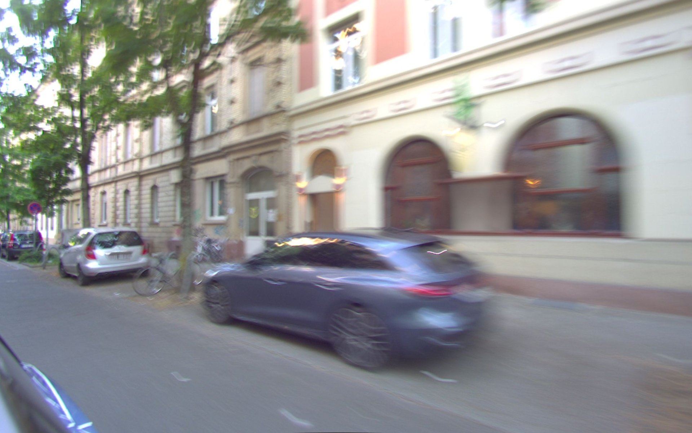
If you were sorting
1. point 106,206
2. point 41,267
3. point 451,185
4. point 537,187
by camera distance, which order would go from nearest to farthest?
point 537,187 → point 451,185 → point 41,267 → point 106,206

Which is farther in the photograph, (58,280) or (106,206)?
(106,206)

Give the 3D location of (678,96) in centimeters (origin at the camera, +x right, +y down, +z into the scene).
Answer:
(525, -179, 559)

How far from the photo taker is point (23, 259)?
17030 mm

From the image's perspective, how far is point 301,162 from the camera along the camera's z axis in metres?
11.2

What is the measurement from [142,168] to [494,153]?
18.3 meters

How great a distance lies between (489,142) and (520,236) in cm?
197

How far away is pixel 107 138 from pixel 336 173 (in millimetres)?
18622

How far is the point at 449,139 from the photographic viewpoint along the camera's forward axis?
26.2ft

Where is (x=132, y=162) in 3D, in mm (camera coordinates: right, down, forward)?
(-11478, -2844, 19785)

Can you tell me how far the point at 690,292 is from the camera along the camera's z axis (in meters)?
5.44

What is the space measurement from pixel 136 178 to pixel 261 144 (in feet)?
36.2

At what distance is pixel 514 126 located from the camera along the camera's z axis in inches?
282

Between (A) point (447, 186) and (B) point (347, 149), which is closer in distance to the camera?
(A) point (447, 186)

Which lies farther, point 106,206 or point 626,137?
point 106,206

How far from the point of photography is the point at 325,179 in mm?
10439

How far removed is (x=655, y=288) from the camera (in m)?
5.70

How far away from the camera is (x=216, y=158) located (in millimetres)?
14254

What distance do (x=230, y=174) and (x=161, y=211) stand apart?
6361 millimetres

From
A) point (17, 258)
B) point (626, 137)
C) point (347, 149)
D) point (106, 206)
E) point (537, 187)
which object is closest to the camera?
point (626, 137)

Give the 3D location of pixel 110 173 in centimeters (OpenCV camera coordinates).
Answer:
(-1418, -249, 2217)

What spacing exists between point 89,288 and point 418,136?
963 centimetres

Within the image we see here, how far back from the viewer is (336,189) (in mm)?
10064
